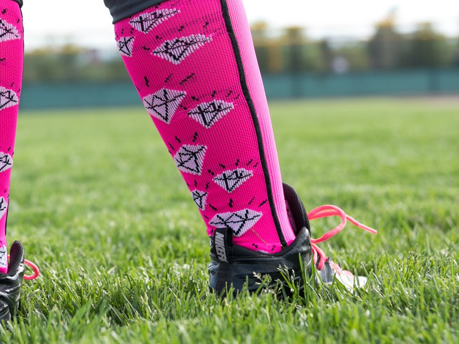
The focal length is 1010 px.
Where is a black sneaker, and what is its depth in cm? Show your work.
Location: (285, 262)
Opposite edges: (208, 274), (374, 232)
Span in pixels = √((374 - 208)² + (274 - 232)²) = 171 px
True span ≈ 16.2 cm
Distance from the camera = focal length · true span / span in pixels = 1010 · 16.2 / 171 = 95.7 cm
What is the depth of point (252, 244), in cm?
95.4
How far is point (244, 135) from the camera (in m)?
0.929
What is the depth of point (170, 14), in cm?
90.7
